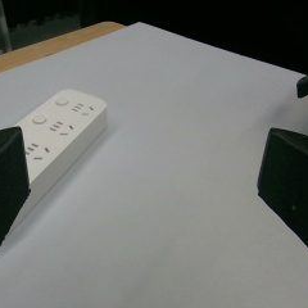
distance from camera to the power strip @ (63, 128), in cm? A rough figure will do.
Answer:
29
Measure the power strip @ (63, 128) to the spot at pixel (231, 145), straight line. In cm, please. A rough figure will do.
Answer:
20
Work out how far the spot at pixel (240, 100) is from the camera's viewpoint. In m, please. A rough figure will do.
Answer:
0.44
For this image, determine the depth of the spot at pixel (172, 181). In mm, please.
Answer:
301
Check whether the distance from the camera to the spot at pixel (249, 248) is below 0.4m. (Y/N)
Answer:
Y.
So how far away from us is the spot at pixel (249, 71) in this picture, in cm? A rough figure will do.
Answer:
53
